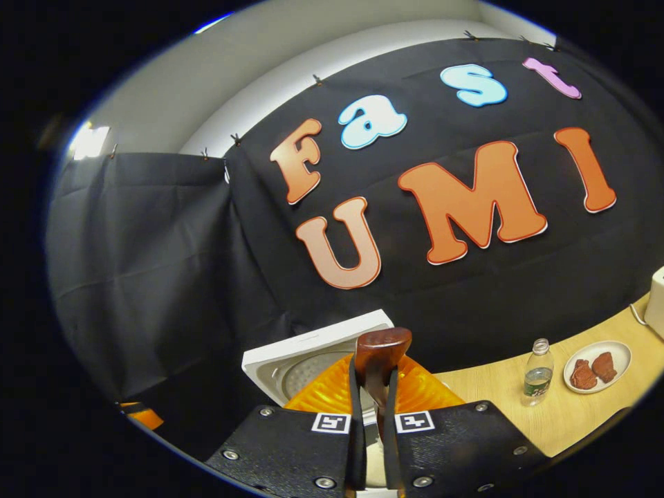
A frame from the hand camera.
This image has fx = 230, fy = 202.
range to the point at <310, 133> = 0.721 meters
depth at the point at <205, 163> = 0.914 meters
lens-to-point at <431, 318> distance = 0.563 meters
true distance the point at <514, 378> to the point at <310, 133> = 1.103 meters
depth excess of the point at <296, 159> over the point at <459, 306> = 0.255 meters
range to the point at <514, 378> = 0.315 meters
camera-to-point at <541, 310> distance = 0.369 meters
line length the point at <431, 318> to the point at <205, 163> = 1.244 meters
